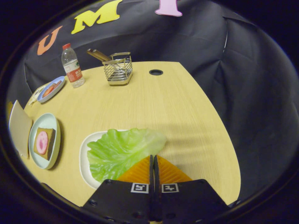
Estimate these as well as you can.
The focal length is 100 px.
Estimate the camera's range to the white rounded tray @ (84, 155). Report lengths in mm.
About 143 mm
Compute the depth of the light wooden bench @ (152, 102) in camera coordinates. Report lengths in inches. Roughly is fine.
About 10 in
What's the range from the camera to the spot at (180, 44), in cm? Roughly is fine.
About 48 cm
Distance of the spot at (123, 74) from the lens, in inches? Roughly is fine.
About 12 in
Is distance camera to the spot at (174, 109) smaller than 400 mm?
Yes
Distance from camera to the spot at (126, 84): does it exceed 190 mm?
Yes
